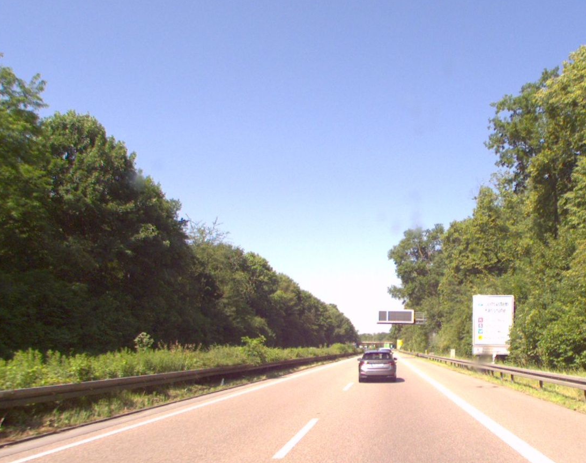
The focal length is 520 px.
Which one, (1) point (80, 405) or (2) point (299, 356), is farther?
(2) point (299, 356)

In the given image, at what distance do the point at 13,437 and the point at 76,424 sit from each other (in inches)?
64.0

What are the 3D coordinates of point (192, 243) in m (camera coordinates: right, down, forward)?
(-14.24, 2.15, 81.89)

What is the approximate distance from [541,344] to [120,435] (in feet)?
55.9

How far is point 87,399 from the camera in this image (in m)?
12.8

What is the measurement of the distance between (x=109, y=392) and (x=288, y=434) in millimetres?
6727

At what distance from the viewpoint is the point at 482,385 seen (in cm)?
1817

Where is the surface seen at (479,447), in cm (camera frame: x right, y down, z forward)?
(272, 307, 688)

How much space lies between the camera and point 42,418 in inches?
419

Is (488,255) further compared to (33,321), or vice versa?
(488,255)

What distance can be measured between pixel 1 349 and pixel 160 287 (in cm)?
2294

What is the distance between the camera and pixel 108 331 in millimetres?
46458

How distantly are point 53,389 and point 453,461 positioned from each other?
8.43 metres

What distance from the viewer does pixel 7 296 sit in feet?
121

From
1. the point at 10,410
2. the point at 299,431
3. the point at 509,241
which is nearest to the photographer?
the point at 299,431

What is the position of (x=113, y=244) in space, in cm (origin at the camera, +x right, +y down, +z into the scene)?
(-1534, 149, 4986)

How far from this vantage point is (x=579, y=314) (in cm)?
1762

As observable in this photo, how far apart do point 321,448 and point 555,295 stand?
1685 centimetres

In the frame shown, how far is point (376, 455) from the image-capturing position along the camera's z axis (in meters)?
6.78

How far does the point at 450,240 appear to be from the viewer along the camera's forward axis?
57.3 metres

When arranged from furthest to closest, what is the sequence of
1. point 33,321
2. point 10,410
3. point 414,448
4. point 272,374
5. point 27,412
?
point 33,321 > point 272,374 > point 27,412 > point 10,410 > point 414,448

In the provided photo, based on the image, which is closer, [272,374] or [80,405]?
[80,405]

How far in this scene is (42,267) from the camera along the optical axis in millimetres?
47744
